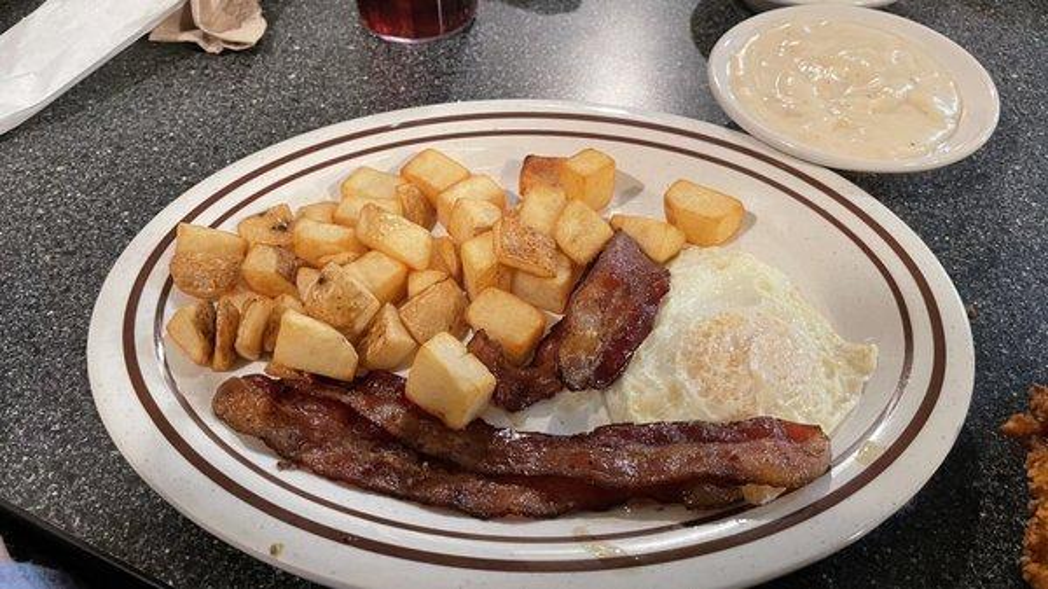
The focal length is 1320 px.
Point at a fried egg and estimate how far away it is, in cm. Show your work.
Location: (737, 350)
Edges: (640, 346), (874, 357)
Size in pixels = √((874 - 640)² + (357 - 346)²) = 234 px
Real size ≈ 7.9 cm
Depth = focal length × real size / size in pixels = 1320 × 7.9 / 234 = 44.6 cm
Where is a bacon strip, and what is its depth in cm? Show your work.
Location: (601, 446)
Edges: (303, 383), (827, 467)
Size in pixels = √((827 - 303)² + (467 - 383)²) = 531 px
Real size ≈ 16.3 cm
Depth = focal length × real size / size in pixels = 1320 × 16.3 / 531 = 40.5 cm
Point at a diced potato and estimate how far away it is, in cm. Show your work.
Location: (449, 381)
Edges: (423, 345), (475, 416)
Size in pixels = √((475 - 423)² + (416 - 345)²) = 88 px
Real size ≈ 2.8 cm
Depth = focal length × real size / size in pixels = 1320 × 2.8 / 88 = 42.0 cm
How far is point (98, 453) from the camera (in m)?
0.44
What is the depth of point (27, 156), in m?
0.56
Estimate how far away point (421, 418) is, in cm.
42.2
